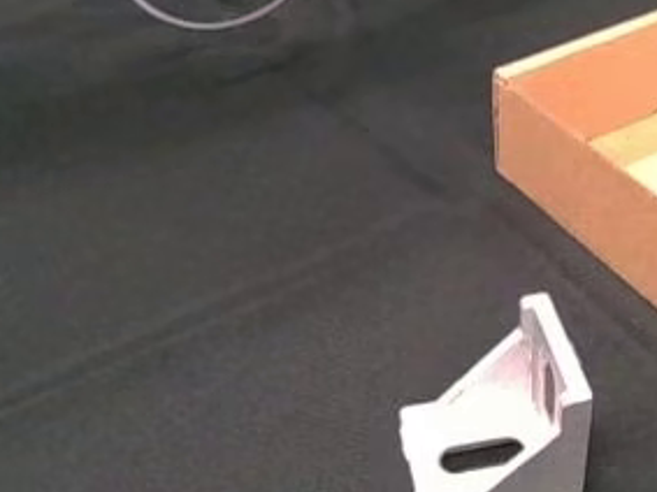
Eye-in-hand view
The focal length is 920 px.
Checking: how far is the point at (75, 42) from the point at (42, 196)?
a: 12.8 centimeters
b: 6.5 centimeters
a: 12.8 centimeters
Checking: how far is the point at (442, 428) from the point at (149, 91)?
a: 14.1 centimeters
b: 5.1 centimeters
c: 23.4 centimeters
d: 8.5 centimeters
c: 23.4 centimeters
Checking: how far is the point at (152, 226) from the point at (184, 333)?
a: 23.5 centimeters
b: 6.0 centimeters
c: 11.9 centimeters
b: 6.0 centimeters
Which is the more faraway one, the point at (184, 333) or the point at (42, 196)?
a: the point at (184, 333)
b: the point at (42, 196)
b: the point at (42, 196)
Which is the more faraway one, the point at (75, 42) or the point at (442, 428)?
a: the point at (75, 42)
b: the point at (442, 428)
a: the point at (75, 42)
